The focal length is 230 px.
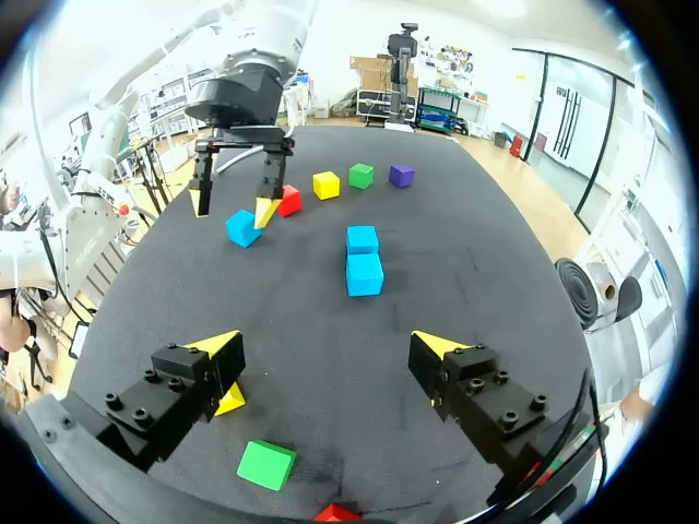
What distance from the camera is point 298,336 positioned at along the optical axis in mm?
193

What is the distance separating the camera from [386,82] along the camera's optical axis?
115.80 inches

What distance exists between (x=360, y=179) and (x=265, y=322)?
0.261 metres

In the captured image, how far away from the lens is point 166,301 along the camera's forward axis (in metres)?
0.208

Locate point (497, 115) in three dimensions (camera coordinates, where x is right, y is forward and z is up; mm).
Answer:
(3428, 3262, 2905)

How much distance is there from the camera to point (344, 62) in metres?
2.960

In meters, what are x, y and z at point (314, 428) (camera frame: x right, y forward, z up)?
(-0.015, 0.137, -0.133)

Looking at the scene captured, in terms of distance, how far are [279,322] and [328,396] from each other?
0.082m

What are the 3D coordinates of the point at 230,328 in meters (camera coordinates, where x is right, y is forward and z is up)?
(-0.097, 0.195, -0.071)

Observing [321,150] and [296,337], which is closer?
[296,337]

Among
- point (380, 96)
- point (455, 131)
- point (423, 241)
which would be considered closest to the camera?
point (423, 241)

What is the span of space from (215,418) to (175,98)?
17.878 feet

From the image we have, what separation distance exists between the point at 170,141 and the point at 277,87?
3.858 metres

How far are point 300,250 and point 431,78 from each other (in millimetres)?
4667

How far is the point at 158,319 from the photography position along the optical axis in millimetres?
192

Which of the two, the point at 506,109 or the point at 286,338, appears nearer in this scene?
the point at 286,338

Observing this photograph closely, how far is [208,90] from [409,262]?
0.278 m

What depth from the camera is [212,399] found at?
63mm

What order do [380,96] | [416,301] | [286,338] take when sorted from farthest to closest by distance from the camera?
[380,96]
[416,301]
[286,338]

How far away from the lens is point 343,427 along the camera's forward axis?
0.453 feet

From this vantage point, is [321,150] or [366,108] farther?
[366,108]

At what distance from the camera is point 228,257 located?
0.846 feet

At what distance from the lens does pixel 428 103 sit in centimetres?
326.7
